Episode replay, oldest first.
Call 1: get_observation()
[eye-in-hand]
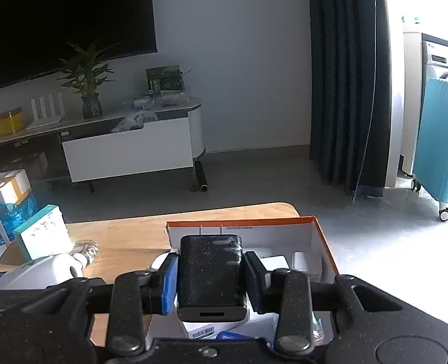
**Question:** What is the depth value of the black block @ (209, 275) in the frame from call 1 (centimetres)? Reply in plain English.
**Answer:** 11.7 centimetres from the camera.

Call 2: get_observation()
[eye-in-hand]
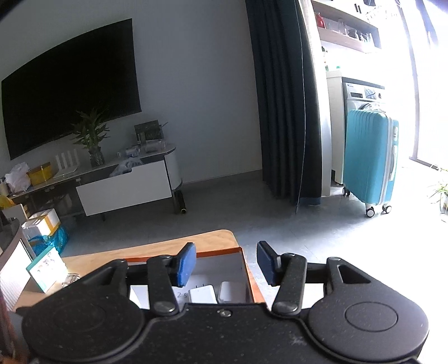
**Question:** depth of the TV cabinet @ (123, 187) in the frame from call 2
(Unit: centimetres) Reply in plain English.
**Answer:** Somewhere near 111.8 centimetres.

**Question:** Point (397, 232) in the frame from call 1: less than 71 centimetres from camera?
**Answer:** no

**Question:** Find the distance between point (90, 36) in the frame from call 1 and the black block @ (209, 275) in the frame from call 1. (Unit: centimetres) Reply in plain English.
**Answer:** About 163.0 centimetres.

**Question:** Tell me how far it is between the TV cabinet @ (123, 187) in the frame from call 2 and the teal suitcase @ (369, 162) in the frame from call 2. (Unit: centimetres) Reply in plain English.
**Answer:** Close to 143.2 centimetres.

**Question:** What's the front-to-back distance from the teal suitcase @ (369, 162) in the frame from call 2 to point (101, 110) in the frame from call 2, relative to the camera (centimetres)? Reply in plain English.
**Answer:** It's 25.3 centimetres farther away.

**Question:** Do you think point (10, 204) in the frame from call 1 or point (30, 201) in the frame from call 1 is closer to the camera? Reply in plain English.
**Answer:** Point (10, 204) in the frame from call 1 is nearer the lens.

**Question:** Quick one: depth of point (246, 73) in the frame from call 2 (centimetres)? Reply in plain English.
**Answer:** Around 139.1 centimetres.

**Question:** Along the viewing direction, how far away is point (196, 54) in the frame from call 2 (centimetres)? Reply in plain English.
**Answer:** About 127.2 centimetres.

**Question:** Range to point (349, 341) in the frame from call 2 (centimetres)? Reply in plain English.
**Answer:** 3.7 centimetres or so.

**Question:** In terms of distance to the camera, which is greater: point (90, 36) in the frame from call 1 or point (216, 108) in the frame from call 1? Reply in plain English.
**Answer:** Point (216, 108) in the frame from call 1 sits farther back.

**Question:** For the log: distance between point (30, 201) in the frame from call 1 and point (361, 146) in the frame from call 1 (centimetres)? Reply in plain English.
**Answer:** ~162.7 centimetres

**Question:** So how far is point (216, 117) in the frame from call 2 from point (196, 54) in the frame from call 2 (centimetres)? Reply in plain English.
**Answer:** I get 53.4 centimetres.

